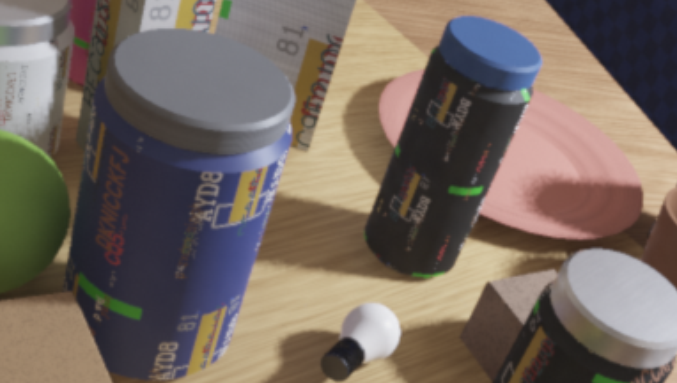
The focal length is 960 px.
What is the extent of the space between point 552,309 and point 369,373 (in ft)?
0.474

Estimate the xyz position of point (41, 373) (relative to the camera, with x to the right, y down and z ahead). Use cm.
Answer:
(-11.1, 6.9, 38.2)

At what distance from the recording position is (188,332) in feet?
1.451

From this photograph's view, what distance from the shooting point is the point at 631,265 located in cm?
40.0

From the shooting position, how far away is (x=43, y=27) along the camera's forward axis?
0.503m

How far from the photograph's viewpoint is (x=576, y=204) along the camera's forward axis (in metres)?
0.688

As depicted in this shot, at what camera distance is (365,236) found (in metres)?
0.582

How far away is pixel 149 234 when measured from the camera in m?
0.405

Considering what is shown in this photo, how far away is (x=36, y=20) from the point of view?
0.498m

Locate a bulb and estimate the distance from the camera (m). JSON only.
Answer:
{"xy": [360, 341], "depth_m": 0.485}

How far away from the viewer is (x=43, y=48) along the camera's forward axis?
0.511 meters

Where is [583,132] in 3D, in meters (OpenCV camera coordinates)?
(0.200, -0.049, 0.763)
